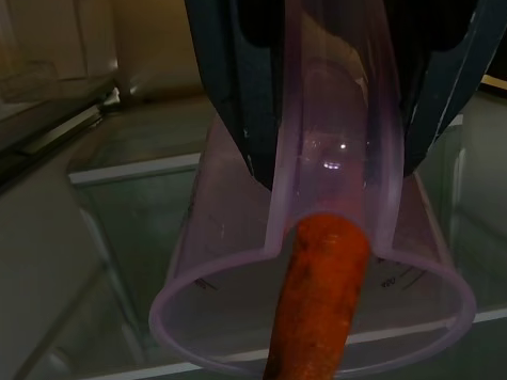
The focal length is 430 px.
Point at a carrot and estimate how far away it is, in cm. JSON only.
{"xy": [327, 269], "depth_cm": 9.0}
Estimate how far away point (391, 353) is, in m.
0.14
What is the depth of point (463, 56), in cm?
6.4
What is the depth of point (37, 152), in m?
0.41
